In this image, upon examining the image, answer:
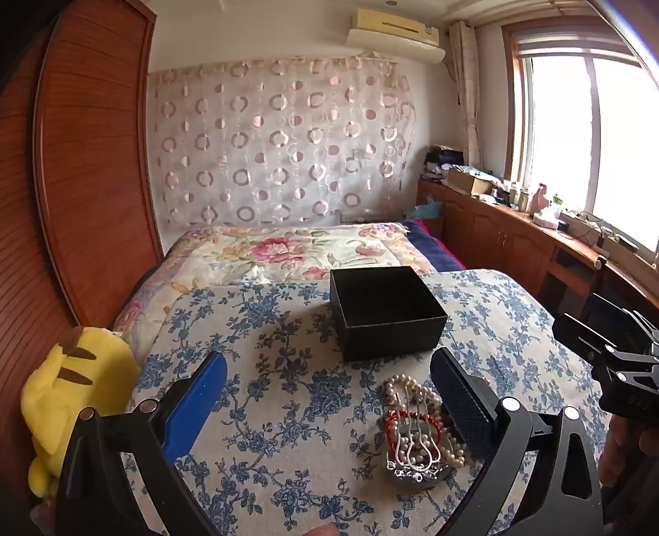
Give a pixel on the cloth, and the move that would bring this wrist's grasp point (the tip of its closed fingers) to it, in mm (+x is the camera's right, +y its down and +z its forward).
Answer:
(268, 412), offset (-63, 101, 100)

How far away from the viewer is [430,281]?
0.452 meters

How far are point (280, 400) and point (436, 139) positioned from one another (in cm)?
253.0

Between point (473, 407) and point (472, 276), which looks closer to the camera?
point (473, 407)

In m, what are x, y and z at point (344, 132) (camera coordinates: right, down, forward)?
(0.131, -1.232, 1.862)

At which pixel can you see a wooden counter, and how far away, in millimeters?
(515,231), 1206 millimeters

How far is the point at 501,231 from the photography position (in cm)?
132.5

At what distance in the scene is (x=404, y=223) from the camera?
158.0 centimetres

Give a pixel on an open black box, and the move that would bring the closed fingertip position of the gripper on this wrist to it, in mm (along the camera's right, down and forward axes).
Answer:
(385,311), offset (85, 12, 244)

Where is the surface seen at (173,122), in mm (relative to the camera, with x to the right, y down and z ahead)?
(-1295, -1312, 1499)

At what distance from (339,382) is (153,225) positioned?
1.303 meters

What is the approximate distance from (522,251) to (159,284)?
1.821 meters

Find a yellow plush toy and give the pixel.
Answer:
(70, 396)

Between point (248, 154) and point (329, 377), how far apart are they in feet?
6.617

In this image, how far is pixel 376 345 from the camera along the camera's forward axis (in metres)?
0.283

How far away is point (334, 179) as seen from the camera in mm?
2060

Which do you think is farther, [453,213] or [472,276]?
[453,213]

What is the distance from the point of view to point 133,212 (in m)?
0.884

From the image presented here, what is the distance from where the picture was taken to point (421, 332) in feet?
0.931

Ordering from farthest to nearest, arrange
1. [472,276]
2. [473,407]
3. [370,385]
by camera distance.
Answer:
[472,276]
[370,385]
[473,407]

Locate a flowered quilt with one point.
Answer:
(288, 252)

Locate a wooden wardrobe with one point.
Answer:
(91, 165)

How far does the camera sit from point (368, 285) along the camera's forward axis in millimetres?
382
